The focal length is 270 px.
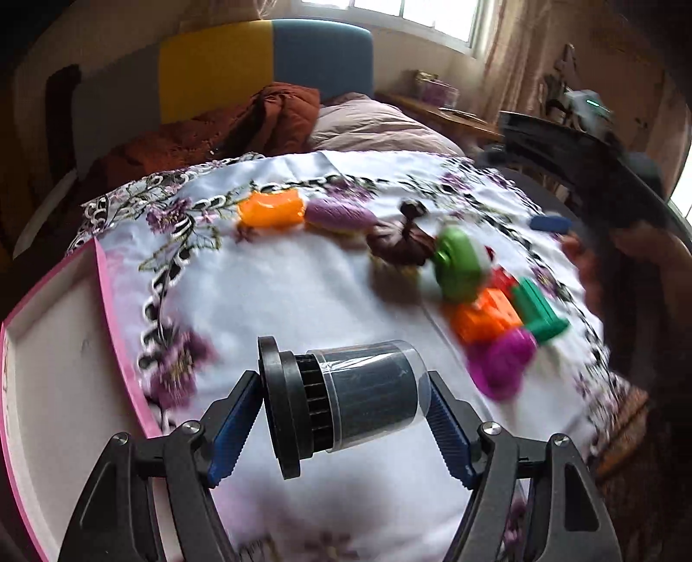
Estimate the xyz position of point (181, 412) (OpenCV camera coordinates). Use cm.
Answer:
(-10.1, 7.0, 13.8)

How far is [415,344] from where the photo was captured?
0.192 metres

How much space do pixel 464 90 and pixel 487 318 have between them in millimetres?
1634

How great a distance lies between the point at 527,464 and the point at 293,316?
0.172m

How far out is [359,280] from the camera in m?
0.226

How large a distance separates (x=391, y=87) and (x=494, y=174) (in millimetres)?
968

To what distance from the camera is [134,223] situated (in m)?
0.249

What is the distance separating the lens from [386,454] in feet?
0.457

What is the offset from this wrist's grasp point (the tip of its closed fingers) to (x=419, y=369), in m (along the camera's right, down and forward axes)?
(0.033, -0.007, -0.027)

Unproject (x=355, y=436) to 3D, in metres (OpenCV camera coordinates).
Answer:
(0.006, 0.050, 0.091)

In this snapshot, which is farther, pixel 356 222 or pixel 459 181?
pixel 459 181

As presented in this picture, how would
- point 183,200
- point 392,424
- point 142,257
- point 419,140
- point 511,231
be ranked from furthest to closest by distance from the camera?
point 419,140, point 511,231, point 183,200, point 142,257, point 392,424

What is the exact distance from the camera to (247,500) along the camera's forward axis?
111mm

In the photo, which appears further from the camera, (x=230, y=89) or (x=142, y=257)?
(x=230, y=89)

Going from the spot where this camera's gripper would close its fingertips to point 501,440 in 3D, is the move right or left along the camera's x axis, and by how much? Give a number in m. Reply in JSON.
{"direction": "right", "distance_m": 0.049}

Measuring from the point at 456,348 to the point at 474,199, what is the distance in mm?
295

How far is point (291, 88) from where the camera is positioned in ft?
1.738

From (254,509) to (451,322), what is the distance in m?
0.198

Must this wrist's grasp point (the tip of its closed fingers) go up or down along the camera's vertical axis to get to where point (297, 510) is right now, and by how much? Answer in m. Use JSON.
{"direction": "down", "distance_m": 0.080}

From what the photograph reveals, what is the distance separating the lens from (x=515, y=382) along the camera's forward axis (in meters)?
0.173

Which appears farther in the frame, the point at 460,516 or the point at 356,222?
the point at 356,222

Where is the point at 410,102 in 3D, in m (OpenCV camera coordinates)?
(0.301, -0.860, 0.877)

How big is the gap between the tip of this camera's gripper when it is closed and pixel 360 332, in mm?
65

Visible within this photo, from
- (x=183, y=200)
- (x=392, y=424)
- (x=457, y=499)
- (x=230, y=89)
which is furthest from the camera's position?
(x=230, y=89)

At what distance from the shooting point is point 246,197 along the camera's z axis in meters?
0.288

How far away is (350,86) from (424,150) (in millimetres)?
493

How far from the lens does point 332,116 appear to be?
574 mm
